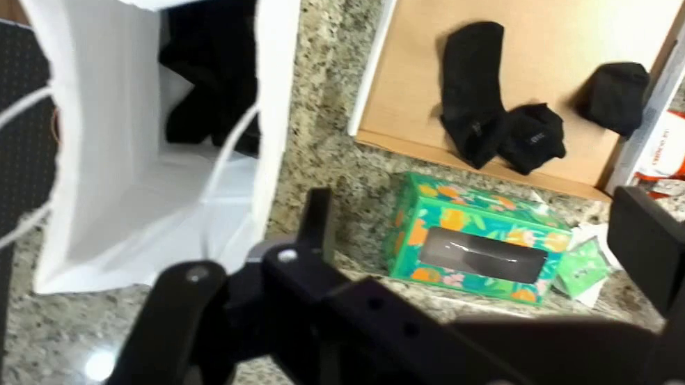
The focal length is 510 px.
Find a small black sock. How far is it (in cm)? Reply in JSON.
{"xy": [610, 106], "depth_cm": 69.3}
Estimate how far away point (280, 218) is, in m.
0.72
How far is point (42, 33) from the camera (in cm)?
30.2
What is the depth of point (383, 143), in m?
0.68
